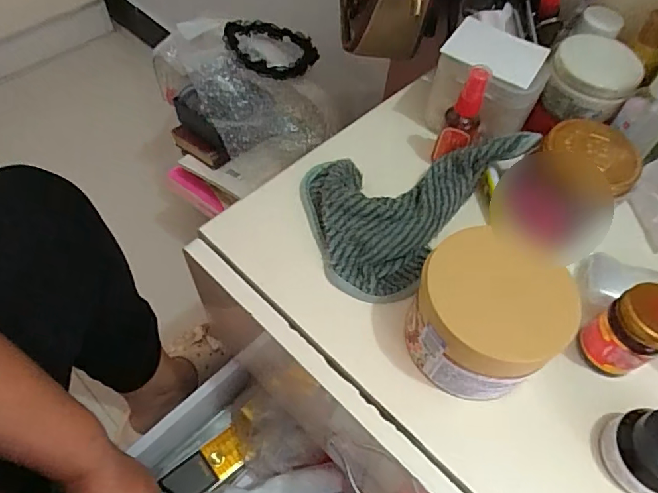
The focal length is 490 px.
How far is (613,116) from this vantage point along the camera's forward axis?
1.315ft

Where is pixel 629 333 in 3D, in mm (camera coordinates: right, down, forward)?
(195, 57, 313)

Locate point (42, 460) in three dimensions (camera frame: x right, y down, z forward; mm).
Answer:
(-221, 166, 379)

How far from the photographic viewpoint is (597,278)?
0.372 meters

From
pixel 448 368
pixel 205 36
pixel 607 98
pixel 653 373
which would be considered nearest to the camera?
pixel 448 368

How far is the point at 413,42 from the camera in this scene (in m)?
0.487

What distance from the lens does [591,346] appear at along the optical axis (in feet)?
1.101

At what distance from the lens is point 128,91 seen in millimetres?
1027

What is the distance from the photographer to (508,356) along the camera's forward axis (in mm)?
274

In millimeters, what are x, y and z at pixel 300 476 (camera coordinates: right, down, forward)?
(-32, 254, 537)

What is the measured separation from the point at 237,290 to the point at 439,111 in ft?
0.830

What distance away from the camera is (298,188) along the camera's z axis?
1.386 feet

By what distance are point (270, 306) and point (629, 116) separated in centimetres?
32.7

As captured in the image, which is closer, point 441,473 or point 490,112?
point 441,473

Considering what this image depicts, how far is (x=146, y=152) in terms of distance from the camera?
99.2 cm

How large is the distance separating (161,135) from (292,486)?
0.726 metres

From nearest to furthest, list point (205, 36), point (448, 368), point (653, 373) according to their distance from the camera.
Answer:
point (448, 368) → point (653, 373) → point (205, 36)

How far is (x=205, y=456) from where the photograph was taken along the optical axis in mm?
563

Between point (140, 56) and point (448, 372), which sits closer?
point (448, 372)

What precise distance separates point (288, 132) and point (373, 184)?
0.255 meters

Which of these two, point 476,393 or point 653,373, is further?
point 653,373

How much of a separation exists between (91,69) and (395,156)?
90.1 cm

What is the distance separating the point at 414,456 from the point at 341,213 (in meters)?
0.183
